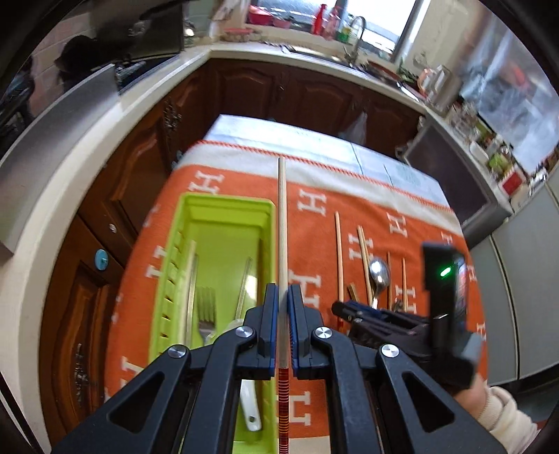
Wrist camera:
the spot at <231, 238> camera depth (cm) = 28.1
direct distance the spot at <411, 143>–the green utensil tray at <174, 251> (cm) = 124.2
the fork range from camera (cm) = 22.8
the spot at <283, 140> distance from the spot at <367, 102> (cm) = 70.8
the long wooden chopstick at <282, 223> depth (cm) = 14.4
